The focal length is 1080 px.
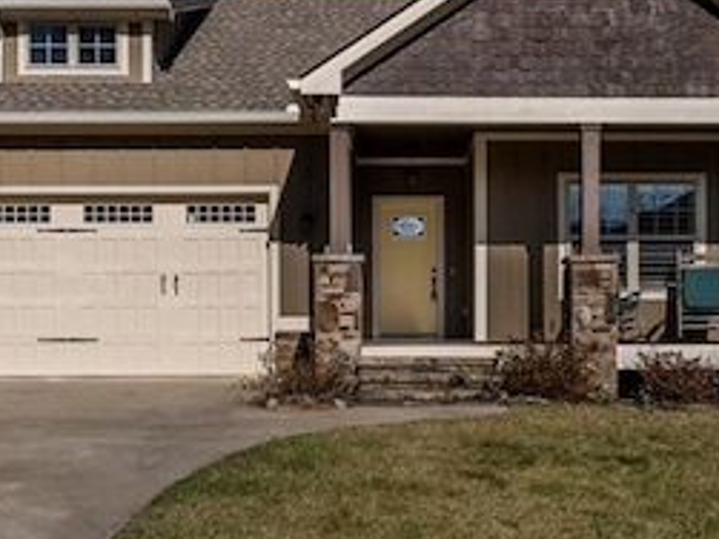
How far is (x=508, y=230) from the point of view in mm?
14572

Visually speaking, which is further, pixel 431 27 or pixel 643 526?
pixel 431 27

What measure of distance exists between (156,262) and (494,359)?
5.22 metres

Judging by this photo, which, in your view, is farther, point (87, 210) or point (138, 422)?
point (87, 210)

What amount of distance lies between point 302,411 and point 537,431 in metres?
2.69

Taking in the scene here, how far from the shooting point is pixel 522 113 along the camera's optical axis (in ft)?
41.4

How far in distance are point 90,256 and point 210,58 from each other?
359cm

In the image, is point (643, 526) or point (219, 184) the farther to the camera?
point (219, 184)

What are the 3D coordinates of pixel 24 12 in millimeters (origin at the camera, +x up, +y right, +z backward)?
(3572, -4679, -15797)

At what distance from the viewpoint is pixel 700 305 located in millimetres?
13405

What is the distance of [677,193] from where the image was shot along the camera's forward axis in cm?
1457

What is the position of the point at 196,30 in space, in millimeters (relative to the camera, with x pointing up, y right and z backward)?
(3689, -2507, -17277)

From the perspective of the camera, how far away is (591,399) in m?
11.5

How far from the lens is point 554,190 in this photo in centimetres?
1460

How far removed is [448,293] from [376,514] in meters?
8.97

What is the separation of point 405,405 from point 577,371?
1894mm

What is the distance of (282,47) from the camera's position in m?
16.7

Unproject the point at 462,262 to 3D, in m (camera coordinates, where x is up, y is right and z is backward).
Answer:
(0.09, 1.46, -15.15)

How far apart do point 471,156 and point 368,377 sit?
14.0ft

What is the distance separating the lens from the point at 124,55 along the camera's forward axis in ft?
52.1

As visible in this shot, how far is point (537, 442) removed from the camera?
8596 millimetres

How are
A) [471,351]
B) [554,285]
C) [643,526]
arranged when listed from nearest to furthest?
1. [643,526]
2. [471,351]
3. [554,285]

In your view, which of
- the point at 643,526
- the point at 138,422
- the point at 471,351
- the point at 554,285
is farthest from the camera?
the point at 554,285
